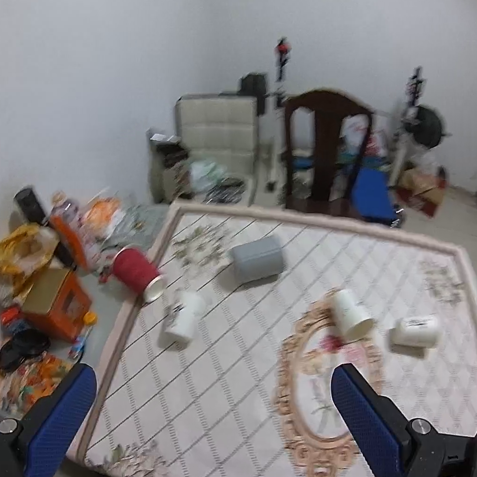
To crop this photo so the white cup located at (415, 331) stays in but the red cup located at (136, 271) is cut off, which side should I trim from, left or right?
left
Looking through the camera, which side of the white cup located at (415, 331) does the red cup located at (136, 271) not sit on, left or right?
right
